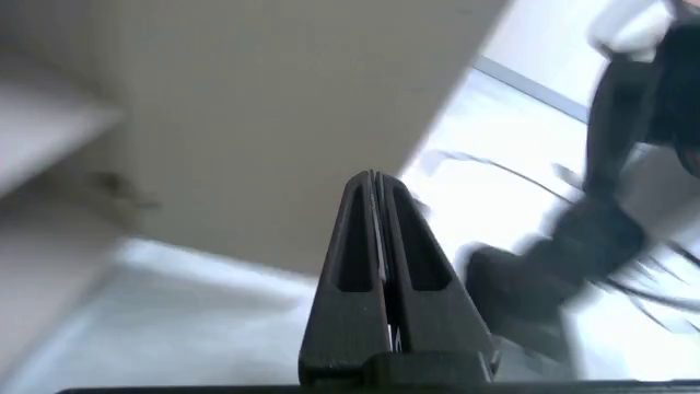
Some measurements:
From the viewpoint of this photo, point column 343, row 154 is forty-six centimetres away.
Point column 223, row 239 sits sixty-three centimetres from the camera.
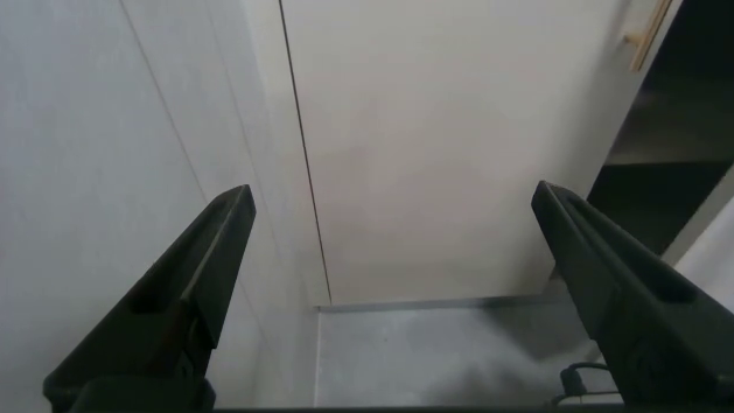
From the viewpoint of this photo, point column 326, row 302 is seventy-four centimetres away.
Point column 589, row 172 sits fifty-six centimetres from the camera.
